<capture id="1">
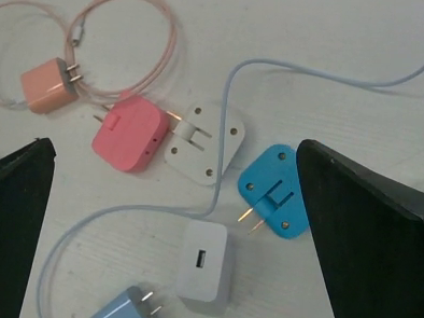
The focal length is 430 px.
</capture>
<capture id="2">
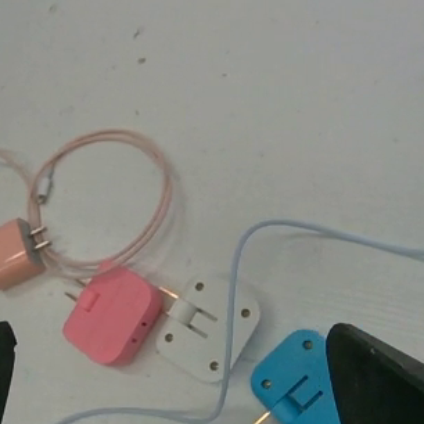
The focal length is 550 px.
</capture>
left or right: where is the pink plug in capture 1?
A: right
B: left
B

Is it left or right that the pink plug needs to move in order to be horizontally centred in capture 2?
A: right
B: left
A

